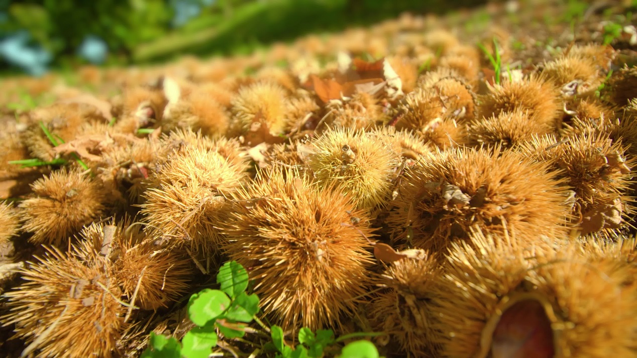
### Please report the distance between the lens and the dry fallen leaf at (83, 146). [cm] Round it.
I'd estimate 25cm.

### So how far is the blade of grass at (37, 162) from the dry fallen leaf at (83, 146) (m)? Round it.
approx 0.04m

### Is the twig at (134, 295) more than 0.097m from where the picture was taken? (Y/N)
Y

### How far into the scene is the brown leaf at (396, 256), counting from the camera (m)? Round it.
The camera is 0.17m from the brown leaf at (396, 256).

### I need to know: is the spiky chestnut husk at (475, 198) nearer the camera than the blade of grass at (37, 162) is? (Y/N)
Y

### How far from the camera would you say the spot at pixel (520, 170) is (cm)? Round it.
About 16cm.

